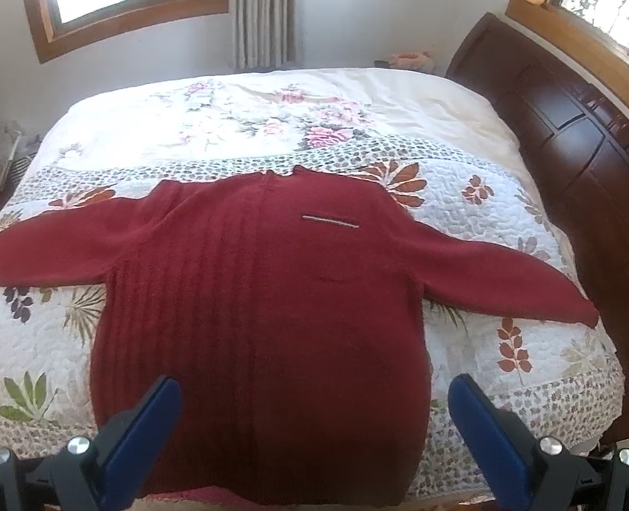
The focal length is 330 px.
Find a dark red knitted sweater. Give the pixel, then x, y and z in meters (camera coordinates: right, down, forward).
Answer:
(261, 302), at (-0.069, 0.060, 0.414)

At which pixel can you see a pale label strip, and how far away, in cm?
[329, 221], 50.1 cm

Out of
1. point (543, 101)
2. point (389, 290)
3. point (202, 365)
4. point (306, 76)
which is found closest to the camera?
point (202, 365)

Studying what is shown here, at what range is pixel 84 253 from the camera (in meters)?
0.448

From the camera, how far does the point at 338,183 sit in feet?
1.825

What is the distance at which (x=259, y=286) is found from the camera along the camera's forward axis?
425mm

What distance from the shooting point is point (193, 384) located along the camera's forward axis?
0.362 meters

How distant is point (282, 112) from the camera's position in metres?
1.102

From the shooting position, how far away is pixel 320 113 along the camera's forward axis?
108.0cm

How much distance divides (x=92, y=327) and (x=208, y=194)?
0.928 ft

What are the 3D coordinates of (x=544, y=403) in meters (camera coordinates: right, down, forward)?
(0.390, 0.236, 0.403)

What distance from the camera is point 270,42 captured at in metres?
1.636

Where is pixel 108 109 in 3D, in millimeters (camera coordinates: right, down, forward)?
(-954, -715, 1194)

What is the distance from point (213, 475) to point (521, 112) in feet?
4.869

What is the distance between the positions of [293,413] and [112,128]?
4.359 ft

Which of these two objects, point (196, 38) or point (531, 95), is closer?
point (531, 95)

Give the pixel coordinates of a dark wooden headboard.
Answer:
[593,143]

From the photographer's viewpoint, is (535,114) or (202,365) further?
(535,114)

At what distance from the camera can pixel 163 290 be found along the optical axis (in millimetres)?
414

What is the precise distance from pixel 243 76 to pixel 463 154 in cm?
107.1
